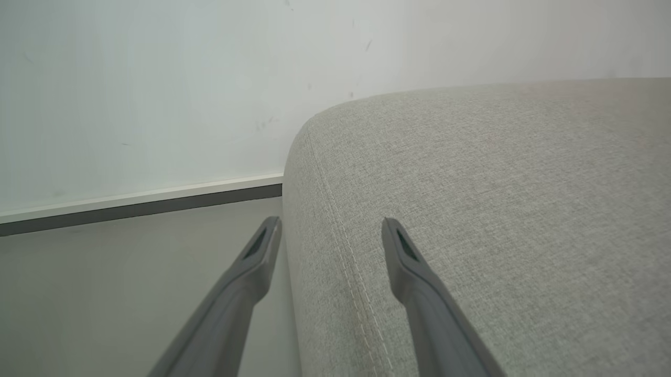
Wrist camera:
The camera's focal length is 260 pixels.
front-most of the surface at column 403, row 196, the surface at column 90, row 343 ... surface at column 403, row 196
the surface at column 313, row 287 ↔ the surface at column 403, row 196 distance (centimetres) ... 9.1
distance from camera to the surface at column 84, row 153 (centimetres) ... 49.6
